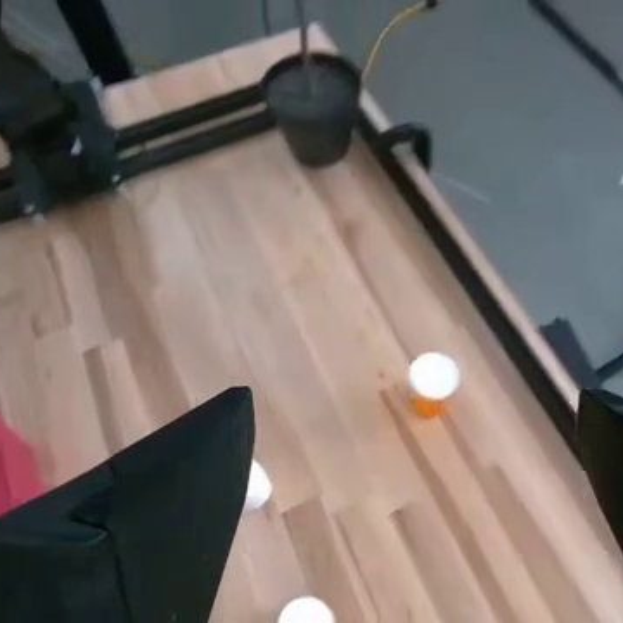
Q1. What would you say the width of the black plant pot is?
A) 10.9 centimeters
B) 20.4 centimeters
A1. A) 10.9 centimeters

